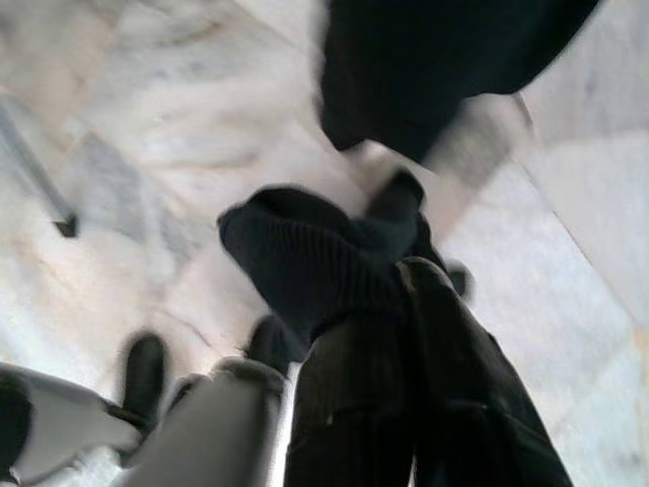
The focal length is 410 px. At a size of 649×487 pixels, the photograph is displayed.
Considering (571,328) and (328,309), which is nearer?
(328,309)

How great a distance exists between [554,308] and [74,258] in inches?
29.97

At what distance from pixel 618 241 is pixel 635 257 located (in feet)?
0.112

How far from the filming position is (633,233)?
0.624 m

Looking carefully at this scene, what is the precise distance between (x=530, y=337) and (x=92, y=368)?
69.3cm

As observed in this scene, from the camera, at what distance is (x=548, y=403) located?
623 millimetres

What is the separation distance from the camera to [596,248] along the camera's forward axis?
625mm

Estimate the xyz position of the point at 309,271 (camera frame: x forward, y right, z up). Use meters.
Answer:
(0.079, -0.002, -0.006)

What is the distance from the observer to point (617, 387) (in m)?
0.620

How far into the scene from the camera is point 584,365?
621mm

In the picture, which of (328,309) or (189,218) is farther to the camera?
(189,218)

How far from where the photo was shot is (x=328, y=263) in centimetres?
7.6

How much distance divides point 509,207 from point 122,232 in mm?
613

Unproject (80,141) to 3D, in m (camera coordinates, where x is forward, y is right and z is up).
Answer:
(0.669, -0.394, 0.162)

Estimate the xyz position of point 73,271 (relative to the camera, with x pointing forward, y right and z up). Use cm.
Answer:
(66.3, -40.2, -5.0)

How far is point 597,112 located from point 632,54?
0.104 metres

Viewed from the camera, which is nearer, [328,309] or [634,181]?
[328,309]

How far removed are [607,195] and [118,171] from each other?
2.534 feet

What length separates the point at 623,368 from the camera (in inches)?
24.39

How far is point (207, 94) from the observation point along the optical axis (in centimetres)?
65.8

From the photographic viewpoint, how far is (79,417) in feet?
1.308
